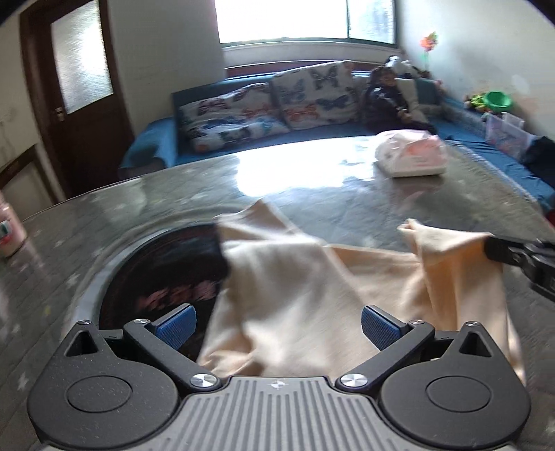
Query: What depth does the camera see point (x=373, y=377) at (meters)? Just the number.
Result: 0.063
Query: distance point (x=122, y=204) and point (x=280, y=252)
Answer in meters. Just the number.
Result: 0.330
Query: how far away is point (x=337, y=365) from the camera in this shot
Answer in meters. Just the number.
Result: 0.175
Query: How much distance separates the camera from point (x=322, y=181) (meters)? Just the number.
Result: 0.385
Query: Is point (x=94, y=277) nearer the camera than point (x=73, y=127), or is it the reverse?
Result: point (x=94, y=277)
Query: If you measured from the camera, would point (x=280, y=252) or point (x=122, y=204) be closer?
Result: point (x=280, y=252)
